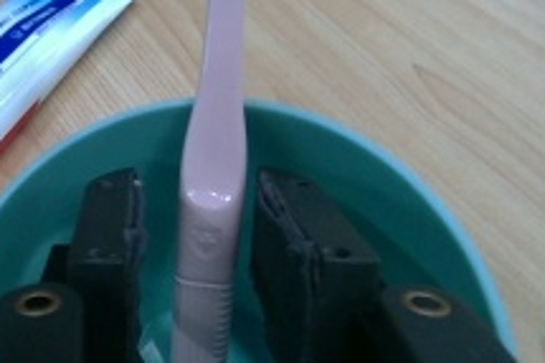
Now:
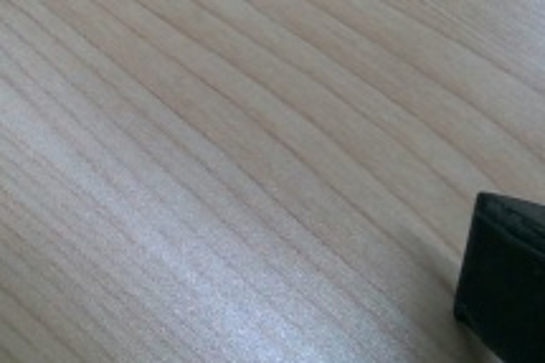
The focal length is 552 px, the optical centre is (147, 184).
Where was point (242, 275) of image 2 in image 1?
out of view
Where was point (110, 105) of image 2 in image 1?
out of view
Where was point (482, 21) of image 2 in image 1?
out of view
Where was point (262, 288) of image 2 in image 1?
out of view
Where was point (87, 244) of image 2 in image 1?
out of view
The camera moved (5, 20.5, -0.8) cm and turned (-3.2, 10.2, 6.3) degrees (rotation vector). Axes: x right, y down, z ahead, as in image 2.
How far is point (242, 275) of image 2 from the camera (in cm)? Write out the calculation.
Match in image 1: out of view, so can't triangulate
Depth by eye: about 10.1 cm
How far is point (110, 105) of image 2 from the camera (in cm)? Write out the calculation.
Match in image 1: out of view, so can't triangulate
Depth by eye: about 11.7 cm
